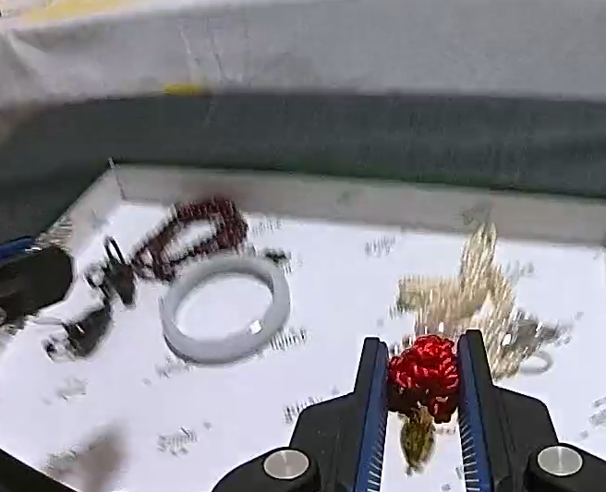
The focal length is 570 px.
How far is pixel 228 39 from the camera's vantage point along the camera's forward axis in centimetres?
54.6

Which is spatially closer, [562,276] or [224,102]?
[562,276]

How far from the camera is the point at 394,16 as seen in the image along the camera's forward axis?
0.46m

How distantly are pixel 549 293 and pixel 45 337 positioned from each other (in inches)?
10.85

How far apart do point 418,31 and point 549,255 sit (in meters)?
0.27

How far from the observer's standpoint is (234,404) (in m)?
0.25

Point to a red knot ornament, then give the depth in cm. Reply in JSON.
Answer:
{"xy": [422, 378], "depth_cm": 11.9}

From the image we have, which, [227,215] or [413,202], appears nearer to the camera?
[413,202]

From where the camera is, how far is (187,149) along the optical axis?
0.46 metres

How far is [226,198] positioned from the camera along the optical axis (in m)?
0.35

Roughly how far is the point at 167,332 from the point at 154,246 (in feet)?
0.24

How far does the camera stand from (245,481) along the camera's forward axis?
77 mm

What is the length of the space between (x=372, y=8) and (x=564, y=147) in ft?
0.71

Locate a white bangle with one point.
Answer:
(226, 309)

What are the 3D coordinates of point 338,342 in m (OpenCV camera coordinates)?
(0.016, 0.045, 0.263)

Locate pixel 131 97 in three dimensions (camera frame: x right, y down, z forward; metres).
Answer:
(-0.192, -0.157, 0.587)

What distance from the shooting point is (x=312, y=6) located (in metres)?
0.50

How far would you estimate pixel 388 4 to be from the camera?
463 mm

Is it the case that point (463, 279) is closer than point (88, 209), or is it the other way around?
point (463, 279)
